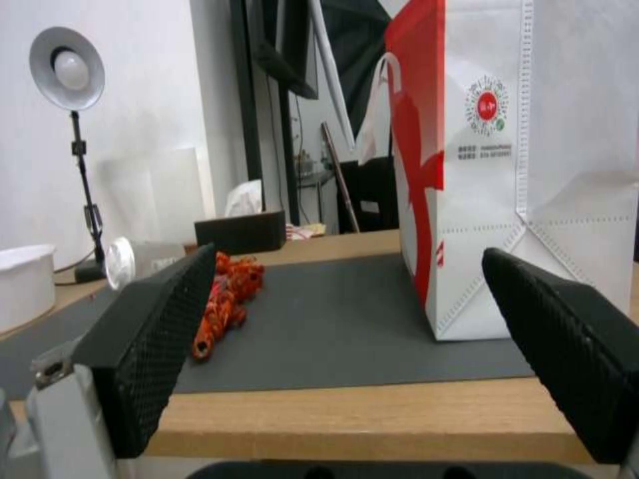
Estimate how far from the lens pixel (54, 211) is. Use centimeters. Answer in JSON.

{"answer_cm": 106.4}

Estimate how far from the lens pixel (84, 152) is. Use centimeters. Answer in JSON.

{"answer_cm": 88.8}

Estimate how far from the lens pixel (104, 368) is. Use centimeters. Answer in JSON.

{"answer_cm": 6.6}

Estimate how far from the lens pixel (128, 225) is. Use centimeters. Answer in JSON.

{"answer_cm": 103.3}

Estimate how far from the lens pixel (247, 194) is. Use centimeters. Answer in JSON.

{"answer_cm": 89.9}

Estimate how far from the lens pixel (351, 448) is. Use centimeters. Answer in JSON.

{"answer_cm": 26.2}

